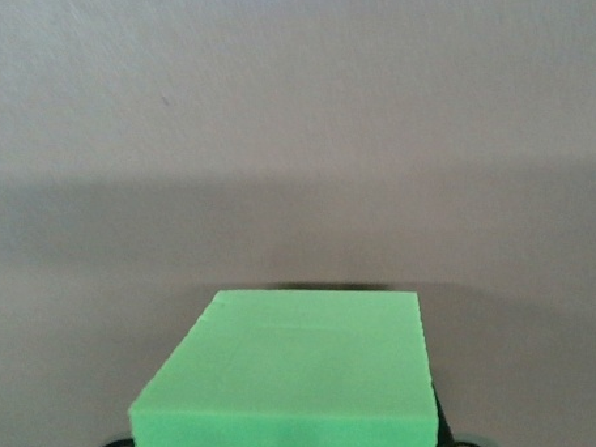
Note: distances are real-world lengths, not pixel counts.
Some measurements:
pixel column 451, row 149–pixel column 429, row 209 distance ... 2.0 centimetres
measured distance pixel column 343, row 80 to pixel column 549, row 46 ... 6.1 centimetres
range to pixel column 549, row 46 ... 14.1 centimetres
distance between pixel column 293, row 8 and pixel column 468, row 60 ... 5.4 centimetres
